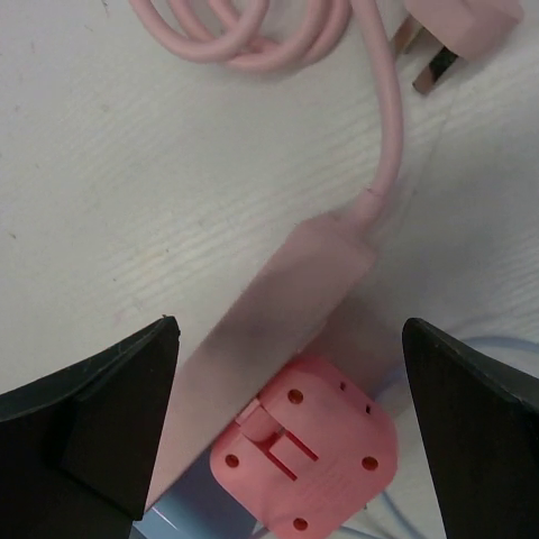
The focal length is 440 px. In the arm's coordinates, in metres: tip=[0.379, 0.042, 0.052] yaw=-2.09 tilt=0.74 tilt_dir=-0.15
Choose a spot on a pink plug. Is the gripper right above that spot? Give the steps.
Pink plug: at (309, 451)
Spot straight below the gripper: (290, 329)
Gap right in the image: about 0.005 m
Gap up in the image: about -0.049 m
Image right, in the arm's axes = (cos(yaw), sin(yaw)) = (cos(-2.09), sin(-2.09)) = (-0.496, -0.868)
Image up, in the arm's axes = (-sin(yaw), cos(yaw)) = (0.868, -0.496)
Move = gap right * image right + gap up * image up = 0.005 * (-0.496, -0.868) + (-0.049) * (0.868, -0.496) = (-0.045, 0.020) m
Target = tip + move = (0.379, 0.042) + (-0.045, 0.020) = (0.334, 0.062) m
Length of the move = sqrt((-0.045)^2 + 0.020^2) = 0.049 m
Lined up (within 0.02 m)? 0.049 >= 0.02, so no
